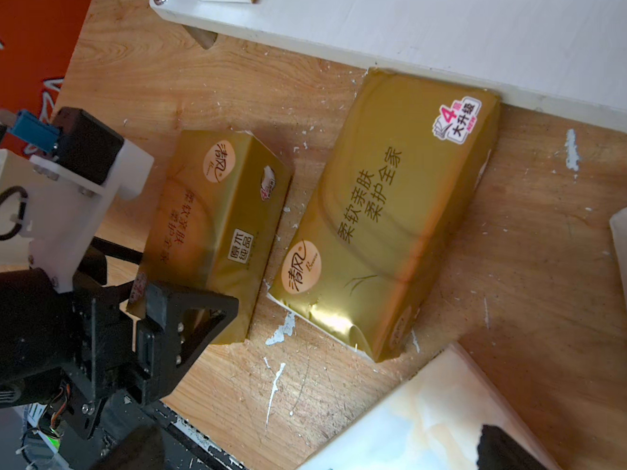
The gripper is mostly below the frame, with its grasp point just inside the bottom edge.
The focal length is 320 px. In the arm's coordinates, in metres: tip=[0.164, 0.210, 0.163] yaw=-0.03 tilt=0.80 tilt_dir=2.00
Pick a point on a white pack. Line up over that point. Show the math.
White pack: pixel (395, 454)
Where the gripper would land: (397, 398)
Offset right in the picture ≈ -0.002 m
Offset up in the picture ≈ -0.027 m
Picture right, in the arm's axes = (cos(yaw), sin(yaw)) = (cos(-0.03), sin(-0.03)) = (1.000, -0.030)
Picture up, in the arm's axes = (-sin(yaw), cos(yaw)) = (0.030, 1.000)
Move = offset right × picture right + offset up × picture up = -0.002 × (1.000, -0.030) + (-0.027) × (0.030, 1.000) = (-0.003, -0.027) m
Goal = tip + move = (0.164, 0.210) + (-0.003, -0.027) = (0.161, 0.183) m
Length of the move = √((-0.003)² + (-0.027)²) = 0.027 m
Lined up before moving (within 0.02 m)? 0.027 ≥ 0.02, so no
